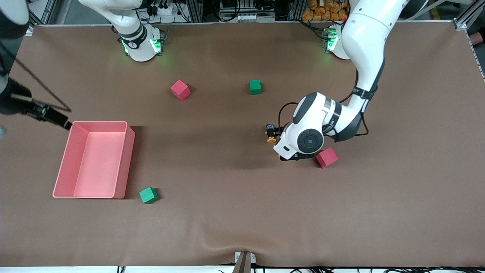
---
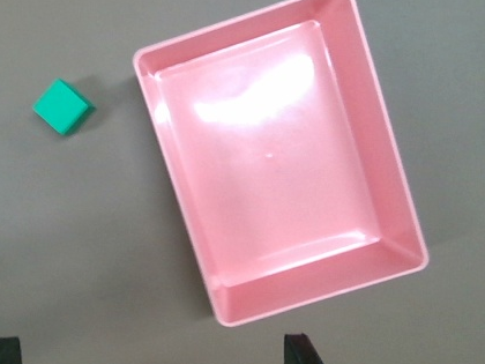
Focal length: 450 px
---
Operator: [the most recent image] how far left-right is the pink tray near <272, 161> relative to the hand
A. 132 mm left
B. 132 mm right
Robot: B. 132 mm right
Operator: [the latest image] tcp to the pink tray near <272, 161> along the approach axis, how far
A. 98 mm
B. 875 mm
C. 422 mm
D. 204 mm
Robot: C. 422 mm
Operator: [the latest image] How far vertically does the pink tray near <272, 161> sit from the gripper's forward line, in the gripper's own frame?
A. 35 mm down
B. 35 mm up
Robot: B. 35 mm up
